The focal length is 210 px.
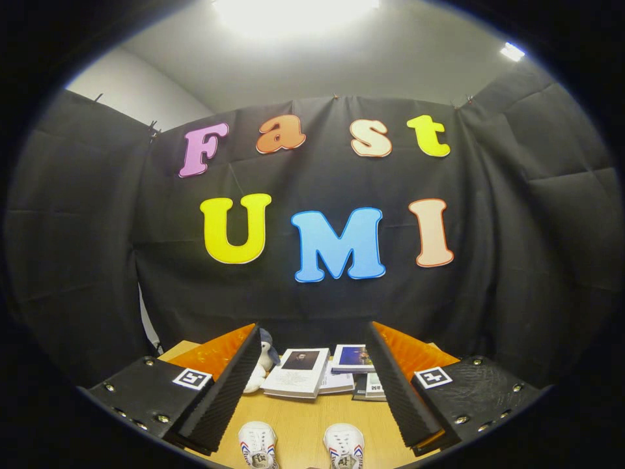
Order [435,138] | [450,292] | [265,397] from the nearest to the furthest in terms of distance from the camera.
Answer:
[265,397]
[450,292]
[435,138]

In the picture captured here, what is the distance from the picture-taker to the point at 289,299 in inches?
31.92

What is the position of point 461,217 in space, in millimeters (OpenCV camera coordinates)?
(640, -89, 756)

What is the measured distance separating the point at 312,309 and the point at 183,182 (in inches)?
38.16

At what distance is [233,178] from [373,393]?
1.07 meters

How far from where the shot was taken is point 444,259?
747mm

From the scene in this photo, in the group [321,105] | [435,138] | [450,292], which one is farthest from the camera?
[321,105]

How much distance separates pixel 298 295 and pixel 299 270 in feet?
0.38

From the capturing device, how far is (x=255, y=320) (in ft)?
2.67

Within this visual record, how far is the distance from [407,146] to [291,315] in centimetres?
99.4

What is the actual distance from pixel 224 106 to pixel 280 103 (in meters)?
2.02

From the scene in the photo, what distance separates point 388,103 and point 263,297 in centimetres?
127.4

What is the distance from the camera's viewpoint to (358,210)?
82.0 cm

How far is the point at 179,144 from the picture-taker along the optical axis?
1009mm

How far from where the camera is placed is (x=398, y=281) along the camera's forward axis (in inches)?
30.13

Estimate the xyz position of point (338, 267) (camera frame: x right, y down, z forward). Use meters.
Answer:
(0.098, 0.143, 0.800)

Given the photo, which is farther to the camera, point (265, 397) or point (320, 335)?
point (320, 335)

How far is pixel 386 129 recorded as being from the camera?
0.87 metres

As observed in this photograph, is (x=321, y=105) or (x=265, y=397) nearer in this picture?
(x=265, y=397)

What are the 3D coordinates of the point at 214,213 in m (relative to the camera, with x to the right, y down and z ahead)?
(-0.448, -0.114, 0.903)

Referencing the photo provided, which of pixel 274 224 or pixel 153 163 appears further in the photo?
pixel 153 163

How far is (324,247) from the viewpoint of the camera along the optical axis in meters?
0.82

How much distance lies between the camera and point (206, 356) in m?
0.09
